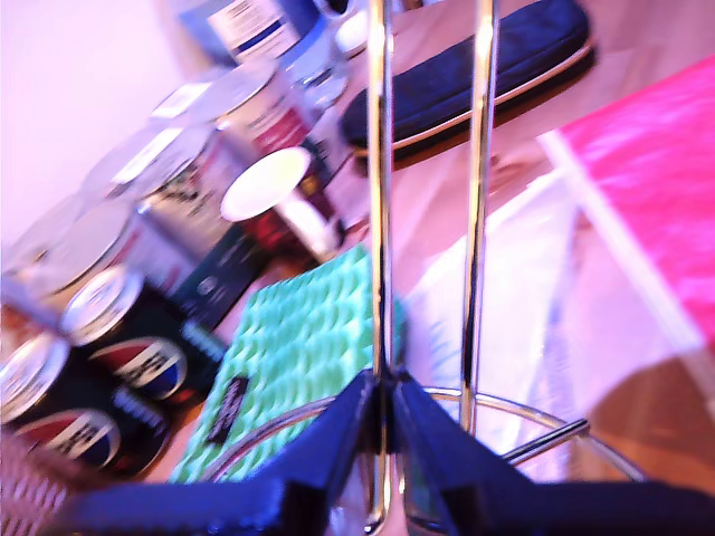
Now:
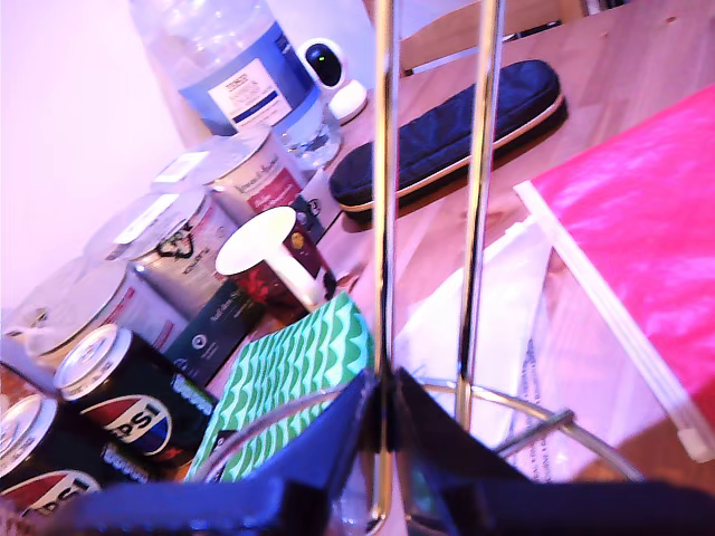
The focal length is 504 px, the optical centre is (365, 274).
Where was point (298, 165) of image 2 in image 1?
[306, 103]
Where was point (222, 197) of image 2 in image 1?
[227, 136]
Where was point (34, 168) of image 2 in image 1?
[25, 96]
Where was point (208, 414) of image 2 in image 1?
[217, 361]
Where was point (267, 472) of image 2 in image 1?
on the gripper
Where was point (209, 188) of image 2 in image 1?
[212, 126]
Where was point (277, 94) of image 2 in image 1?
[281, 24]
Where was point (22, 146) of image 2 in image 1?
[13, 72]
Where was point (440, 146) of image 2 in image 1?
[459, 89]
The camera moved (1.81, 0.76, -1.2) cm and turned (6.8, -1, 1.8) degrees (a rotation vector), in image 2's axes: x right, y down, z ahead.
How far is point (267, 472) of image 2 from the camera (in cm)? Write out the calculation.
Match in image 1: it moves with the camera, so can't triangulate
Depth ≈ 8.2 cm
